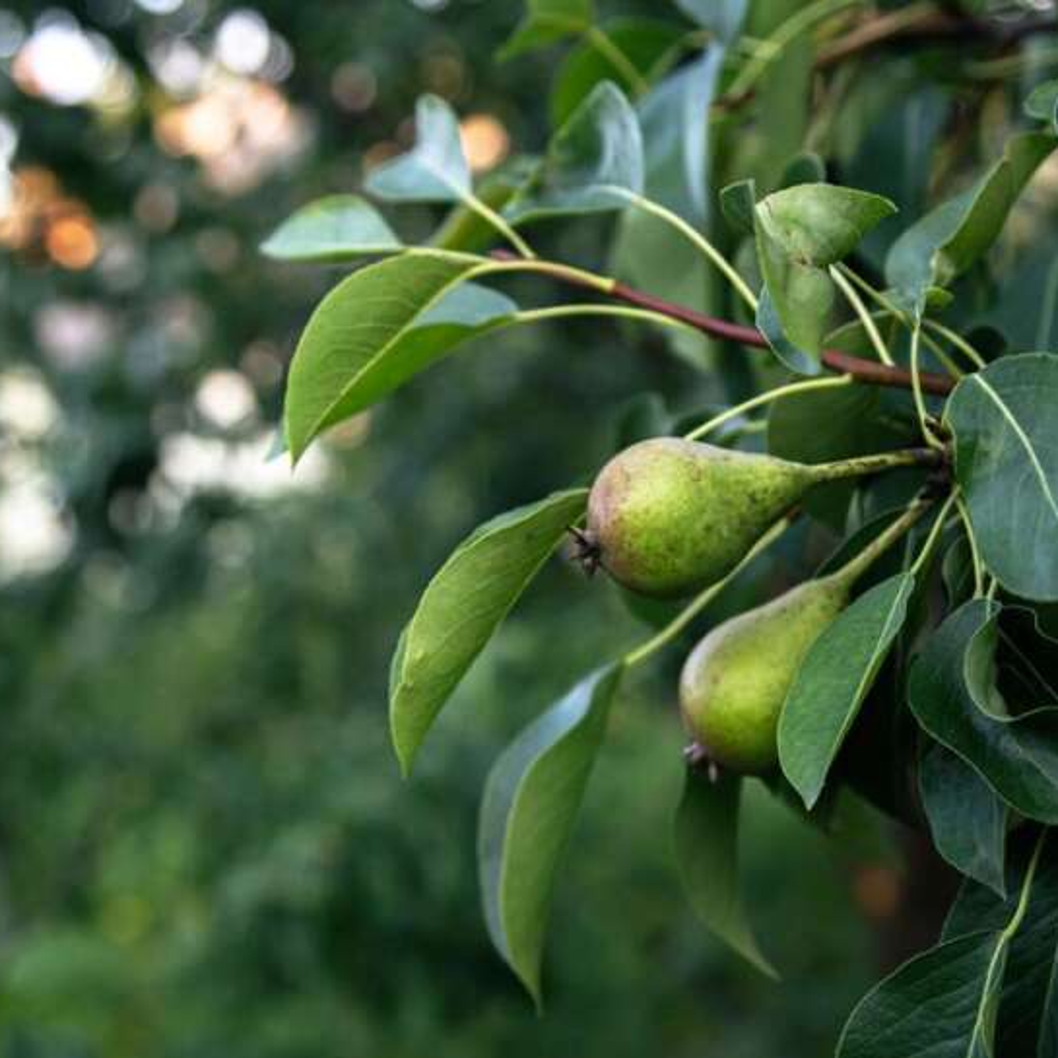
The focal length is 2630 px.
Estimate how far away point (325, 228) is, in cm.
63.7
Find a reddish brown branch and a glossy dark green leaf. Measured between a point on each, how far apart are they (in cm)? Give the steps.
Reddish brown branch: pixel (754, 336), depth ≈ 56.0 cm
Glossy dark green leaf: pixel (536, 818), depth ≈ 57.4 cm
Difference across the image ≈ 11.4 cm
Depth difference = 57.4 - 56.0 = 1.4 cm
Straight-line distance = √(difference across the image² + depth difference²) = √(11.4² + 1.4²) = 11.5 cm
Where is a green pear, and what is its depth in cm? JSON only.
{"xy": [697, 507], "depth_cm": 50.1}
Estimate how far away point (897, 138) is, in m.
0.74
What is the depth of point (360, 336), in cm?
54.7
